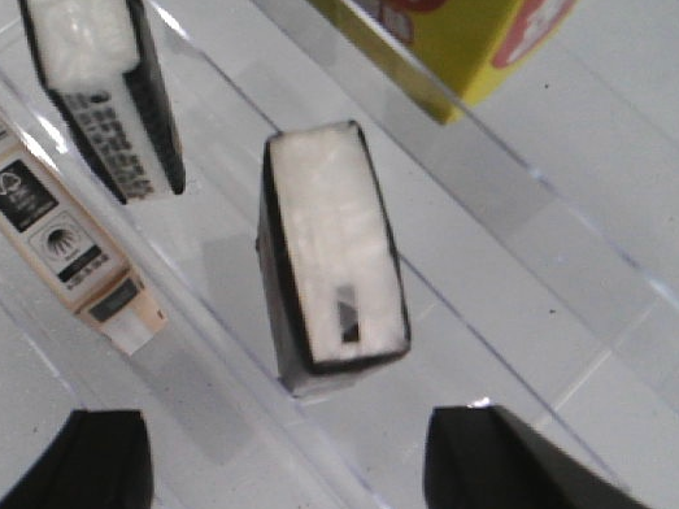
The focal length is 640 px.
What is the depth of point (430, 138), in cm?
15.4
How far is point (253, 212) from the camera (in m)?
0.298
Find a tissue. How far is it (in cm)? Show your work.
Location: (331, 252)
Endpoints: (305, 130), (350, 379)
Apparent size = √((350 - 305)² + (379 - 130)²) = 253 px
True size ≈ 5.6 cm
Depth = focal length · true size / apparent size = 640 · 5.6 / 253 = 14.2 cm
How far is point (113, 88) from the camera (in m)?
0.152
